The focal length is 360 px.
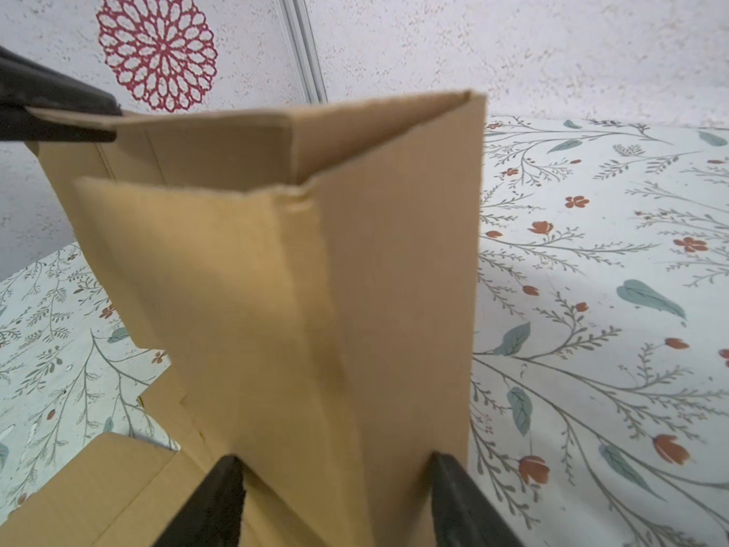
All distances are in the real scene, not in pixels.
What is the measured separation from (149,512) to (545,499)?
184 millimetres

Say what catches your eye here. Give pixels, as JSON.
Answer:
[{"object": "upright side wall", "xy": [411, 294]}]

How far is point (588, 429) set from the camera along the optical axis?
0.547 ft

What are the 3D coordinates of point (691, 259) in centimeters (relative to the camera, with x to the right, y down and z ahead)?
(19.2, -0.7, 22.6)

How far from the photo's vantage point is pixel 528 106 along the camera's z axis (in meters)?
0.462

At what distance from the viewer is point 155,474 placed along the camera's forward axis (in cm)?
18.7

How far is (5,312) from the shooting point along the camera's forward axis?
0.365 m

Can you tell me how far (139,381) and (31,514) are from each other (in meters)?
0.085

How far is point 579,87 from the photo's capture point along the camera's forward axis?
417mm

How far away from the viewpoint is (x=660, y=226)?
0.821ft

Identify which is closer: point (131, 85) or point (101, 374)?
point (101, 374)

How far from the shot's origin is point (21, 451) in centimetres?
22.0

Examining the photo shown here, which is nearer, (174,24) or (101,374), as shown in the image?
(101,374)

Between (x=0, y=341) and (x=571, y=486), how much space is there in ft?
1.568

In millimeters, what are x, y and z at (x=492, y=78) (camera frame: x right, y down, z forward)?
(163, -236, 476)

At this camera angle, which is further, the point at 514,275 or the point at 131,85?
the point at 131,85

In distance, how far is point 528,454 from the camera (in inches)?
6.45

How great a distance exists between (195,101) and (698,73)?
64.7 centimetres
